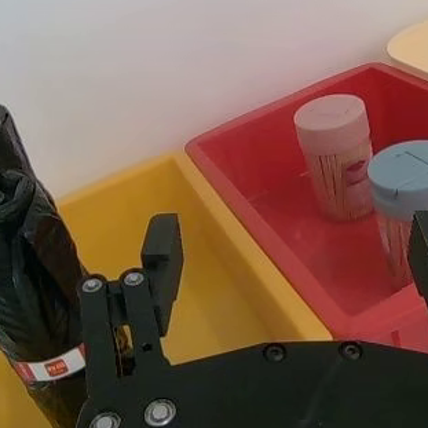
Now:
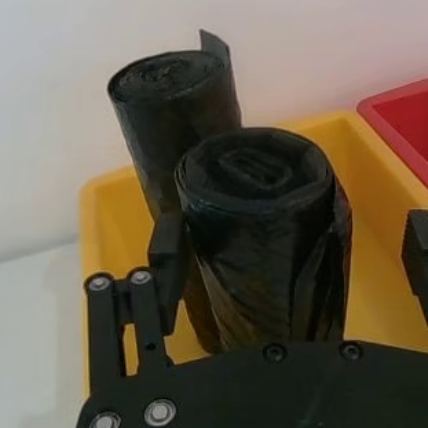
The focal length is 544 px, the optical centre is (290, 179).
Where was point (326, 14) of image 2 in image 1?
[147, 72]
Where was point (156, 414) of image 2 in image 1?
on the gripper
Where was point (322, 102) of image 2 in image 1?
[164, 148]
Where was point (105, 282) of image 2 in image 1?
on the gripper
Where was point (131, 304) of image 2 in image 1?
on the gripper
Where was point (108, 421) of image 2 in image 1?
on the gripper
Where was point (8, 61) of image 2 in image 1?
out of view
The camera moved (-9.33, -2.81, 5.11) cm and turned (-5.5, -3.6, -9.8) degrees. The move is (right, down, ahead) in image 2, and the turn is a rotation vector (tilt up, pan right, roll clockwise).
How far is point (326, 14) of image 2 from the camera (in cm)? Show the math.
In image 1: (147, 72)
Lens distortion: small
Without the rotation = (147, 72) rotated by (5.5, 3.6, 9.8) degrees = (205, -2)
Disparity in x = 205 - 326 = -121 px
Pixels from centre = 205 - 290 = -85 px
Depth = (focal length * move right - pixels from centre * move ahead) / disparity = (544 * (-9.33) - (-85) * 5.11) / (-121) = (-5075.52 - (-434.35)) / (-121) = -4641.17 / (-121) = 38.4 cm
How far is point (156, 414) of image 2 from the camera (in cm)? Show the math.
In image 1: it moves with the camera, so can't triangulate
Depth by eye: about 10.2 cm
